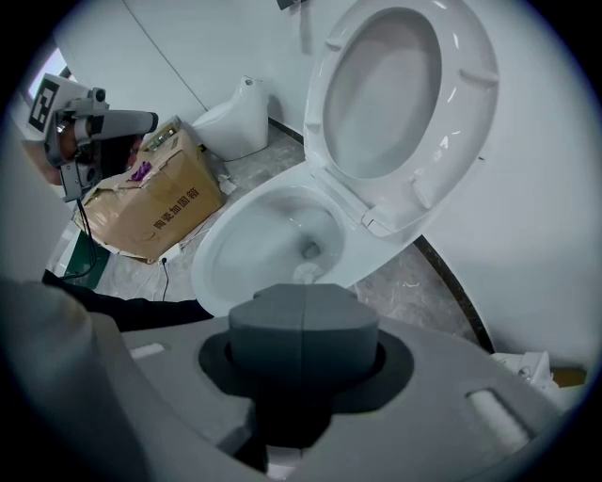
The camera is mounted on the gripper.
I need the actual distance from the spot at pixel (372, 168) to the bowl near (245, 254), not the on-screen one.
435mm
Need depth of the bowl near (245, 254) from the camera.
447mm
Depth reading at the spot at pixel (372, 168)?
278mm
